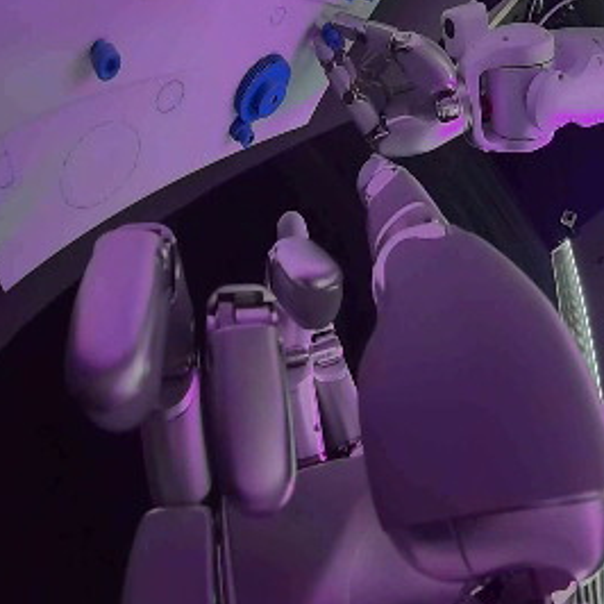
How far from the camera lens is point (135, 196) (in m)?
0.247

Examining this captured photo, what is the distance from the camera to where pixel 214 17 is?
0.170 m

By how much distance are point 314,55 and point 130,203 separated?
227 mm

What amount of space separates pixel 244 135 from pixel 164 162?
80 mm

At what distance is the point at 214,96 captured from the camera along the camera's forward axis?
0.773 ft

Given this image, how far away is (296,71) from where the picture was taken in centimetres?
30.3

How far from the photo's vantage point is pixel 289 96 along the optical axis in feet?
1.100

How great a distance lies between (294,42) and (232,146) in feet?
0.363

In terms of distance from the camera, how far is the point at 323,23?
0.847 ft

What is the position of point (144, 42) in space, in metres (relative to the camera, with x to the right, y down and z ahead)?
(-0.101, -0.117, 0.147)

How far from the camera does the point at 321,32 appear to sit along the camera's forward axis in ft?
0.851

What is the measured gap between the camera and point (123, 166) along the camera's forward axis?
0.695 feet

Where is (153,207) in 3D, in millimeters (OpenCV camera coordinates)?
(-153, -72, 292)

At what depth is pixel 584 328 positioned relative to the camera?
5.757 feet

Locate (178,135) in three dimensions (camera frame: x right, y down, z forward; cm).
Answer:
(-10.8, -10.8, 23.7)

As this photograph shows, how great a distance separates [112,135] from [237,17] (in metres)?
0.108
